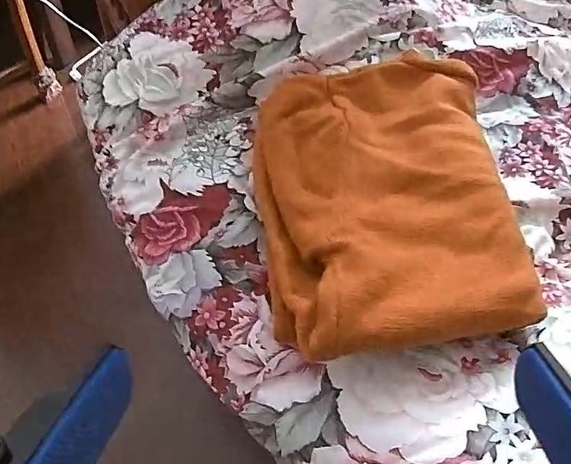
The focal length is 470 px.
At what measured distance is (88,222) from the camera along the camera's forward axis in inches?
30.56

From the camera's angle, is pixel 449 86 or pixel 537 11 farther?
pixel 537 11

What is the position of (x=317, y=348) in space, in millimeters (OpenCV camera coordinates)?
(14, 53, 207)

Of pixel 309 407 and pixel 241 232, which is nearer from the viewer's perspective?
pixel 309 407

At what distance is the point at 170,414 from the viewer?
57.0cm

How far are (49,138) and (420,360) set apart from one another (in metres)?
0.957

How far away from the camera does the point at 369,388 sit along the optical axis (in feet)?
0.757

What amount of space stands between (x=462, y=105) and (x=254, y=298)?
19.8 centimetres

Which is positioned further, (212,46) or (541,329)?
(212,46)

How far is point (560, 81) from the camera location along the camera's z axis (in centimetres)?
37.1

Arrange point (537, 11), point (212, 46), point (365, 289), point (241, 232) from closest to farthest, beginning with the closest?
1. point (365, 289)
2. point (241, 232)
3. point (212, 46)
4. point (537, 11)

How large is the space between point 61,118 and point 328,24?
82.4 cm

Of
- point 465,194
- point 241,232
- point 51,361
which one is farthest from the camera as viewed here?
point 51,361

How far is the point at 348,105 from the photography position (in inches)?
12.11

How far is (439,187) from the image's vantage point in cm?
26.1

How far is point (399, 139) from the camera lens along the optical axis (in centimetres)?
28.7

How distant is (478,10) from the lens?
448 millimetres

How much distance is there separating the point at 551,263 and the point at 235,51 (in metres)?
0.303

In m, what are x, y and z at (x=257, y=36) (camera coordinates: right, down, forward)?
(-0.026, -0.166, 0.371)

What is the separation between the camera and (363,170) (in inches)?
10.65

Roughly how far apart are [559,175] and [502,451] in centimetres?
21.9

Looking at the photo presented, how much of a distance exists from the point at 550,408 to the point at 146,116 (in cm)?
37.1

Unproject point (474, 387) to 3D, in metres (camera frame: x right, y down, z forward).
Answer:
(0.100, 0.084, 0.224)
